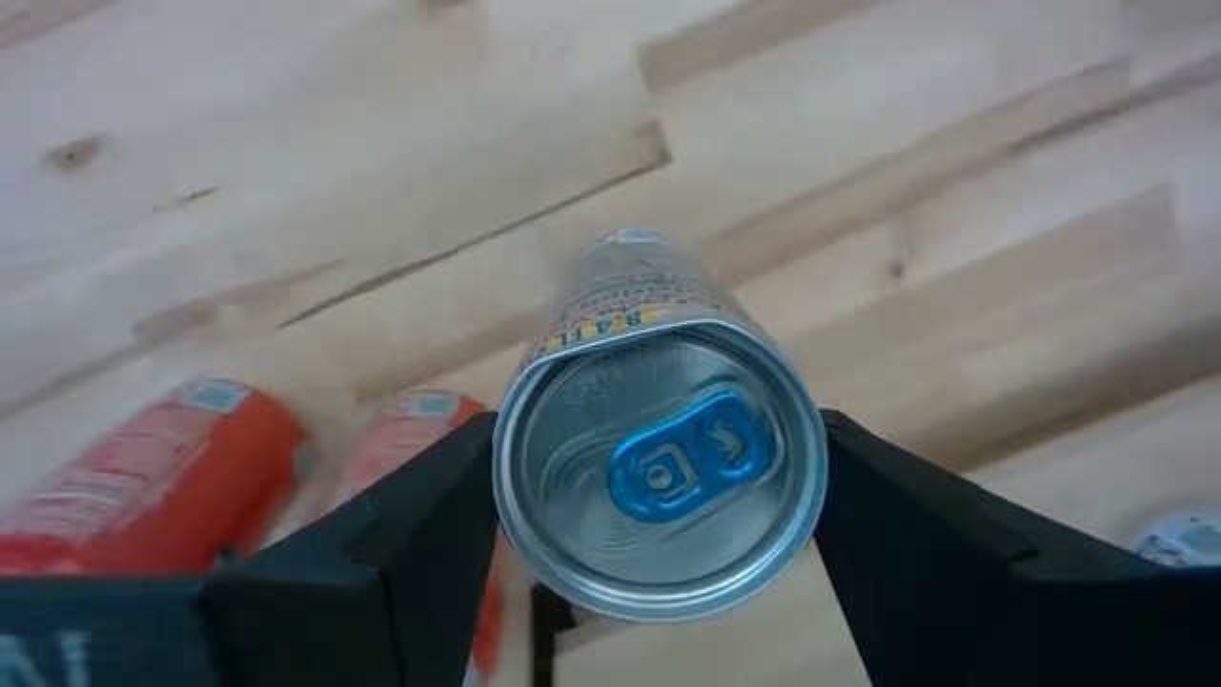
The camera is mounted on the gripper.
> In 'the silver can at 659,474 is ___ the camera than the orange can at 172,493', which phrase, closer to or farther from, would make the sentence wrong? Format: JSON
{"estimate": "farther from"}
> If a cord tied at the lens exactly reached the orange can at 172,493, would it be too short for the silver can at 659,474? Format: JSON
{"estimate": "no"}
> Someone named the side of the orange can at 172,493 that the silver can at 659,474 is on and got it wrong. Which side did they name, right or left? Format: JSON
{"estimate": "left"}
